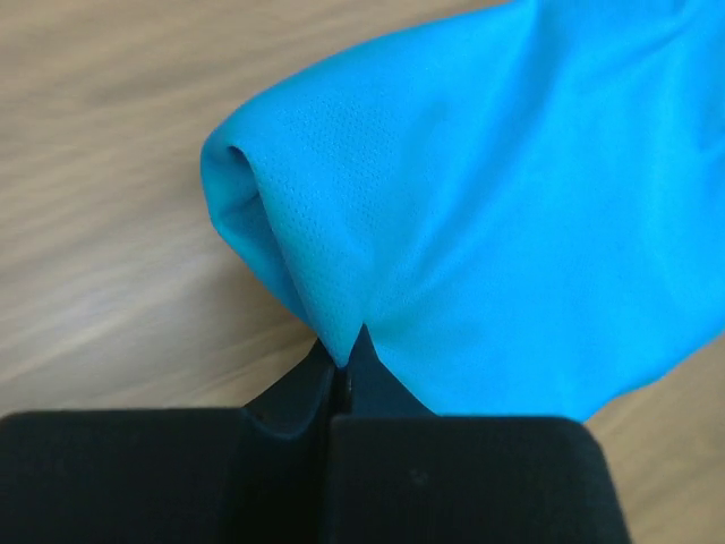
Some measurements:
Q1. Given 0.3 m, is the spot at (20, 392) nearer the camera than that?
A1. yes

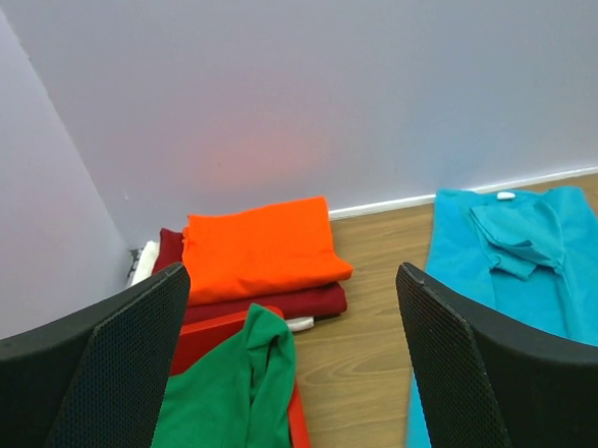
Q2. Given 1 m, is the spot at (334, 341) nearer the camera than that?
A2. yes

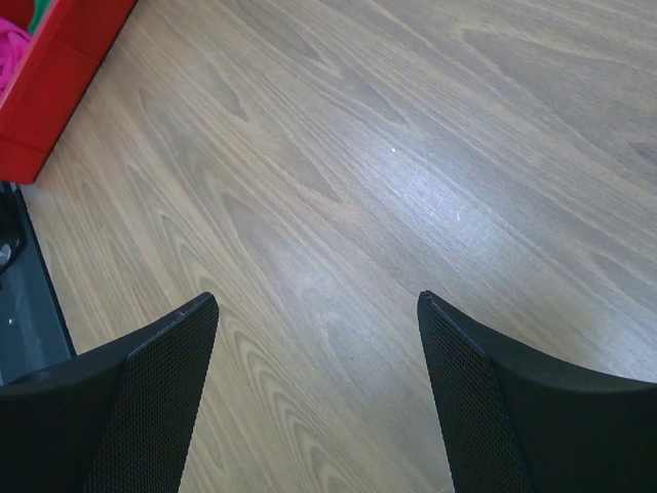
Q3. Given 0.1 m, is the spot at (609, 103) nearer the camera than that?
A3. no

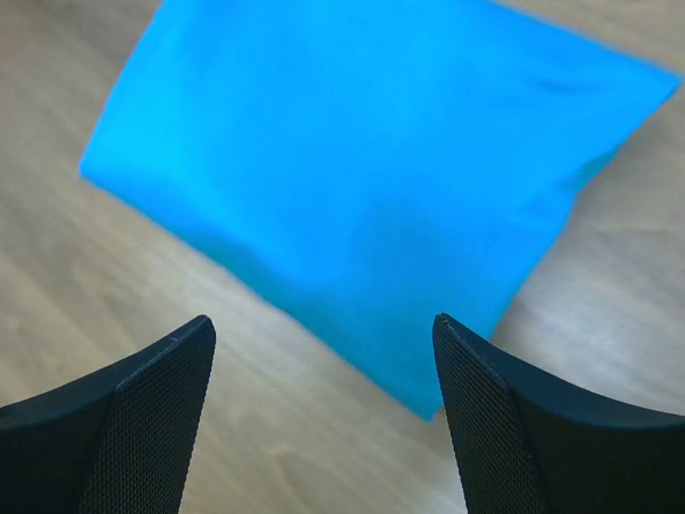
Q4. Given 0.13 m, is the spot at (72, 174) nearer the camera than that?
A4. no

